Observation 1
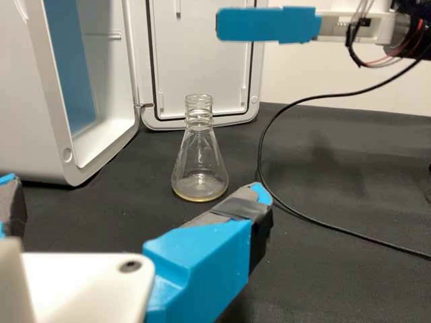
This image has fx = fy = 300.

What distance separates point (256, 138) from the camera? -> 61.3 cm
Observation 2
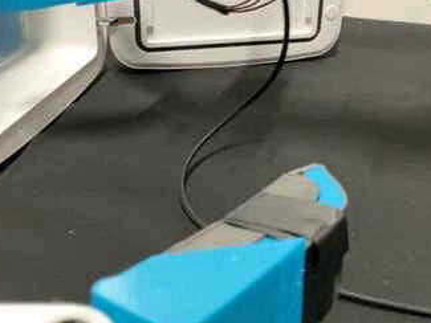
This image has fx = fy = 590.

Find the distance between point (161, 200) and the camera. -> 41.5 cm
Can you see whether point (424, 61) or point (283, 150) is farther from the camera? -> point (424, 61)
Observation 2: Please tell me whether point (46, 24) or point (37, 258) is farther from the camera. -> point (46, 24)
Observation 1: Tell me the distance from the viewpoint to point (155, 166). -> 49.0 cm
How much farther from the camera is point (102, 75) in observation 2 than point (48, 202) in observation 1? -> 23.7 cm
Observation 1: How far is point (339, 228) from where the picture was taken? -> 35.3 cm
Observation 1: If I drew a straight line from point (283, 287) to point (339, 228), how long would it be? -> 11.9 cm
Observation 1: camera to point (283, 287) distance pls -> 27.6 cm
